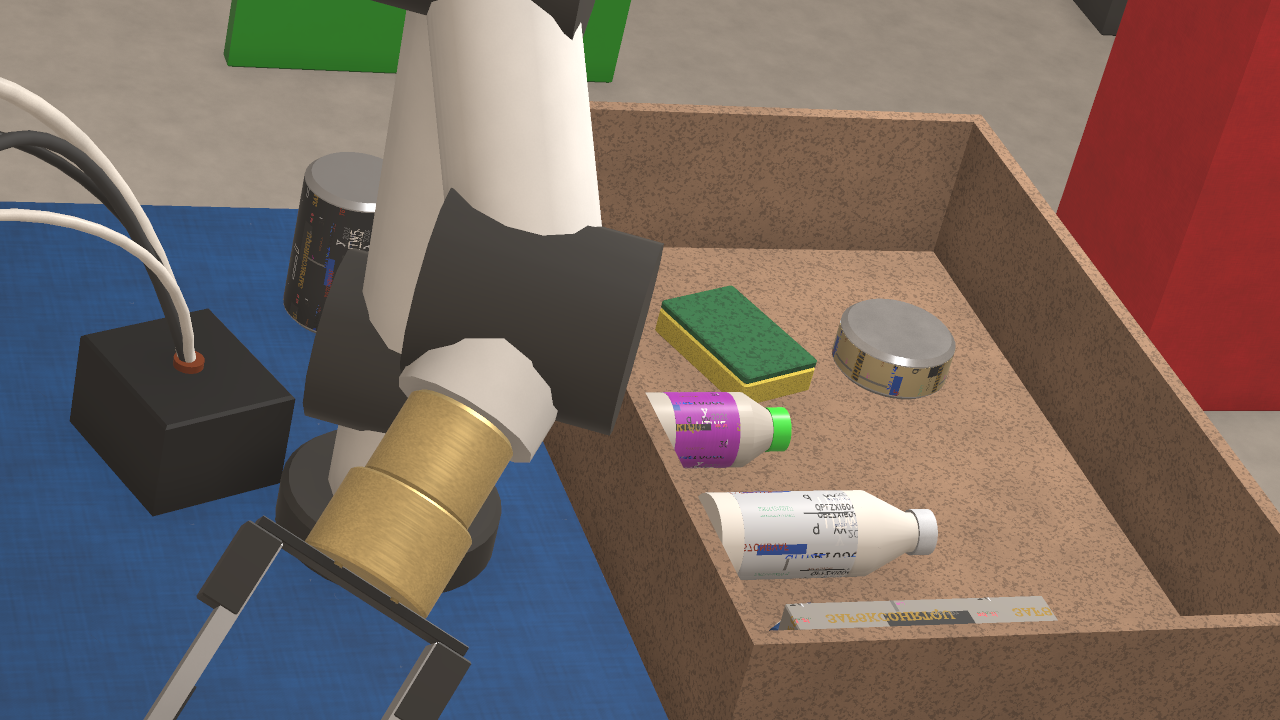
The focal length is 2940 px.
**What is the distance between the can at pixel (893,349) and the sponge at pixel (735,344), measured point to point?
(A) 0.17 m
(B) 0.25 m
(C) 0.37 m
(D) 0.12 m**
D

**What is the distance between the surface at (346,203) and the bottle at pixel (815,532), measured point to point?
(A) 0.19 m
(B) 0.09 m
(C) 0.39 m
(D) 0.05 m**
C

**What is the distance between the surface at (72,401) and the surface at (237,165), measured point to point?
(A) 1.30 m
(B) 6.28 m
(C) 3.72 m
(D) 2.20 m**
D

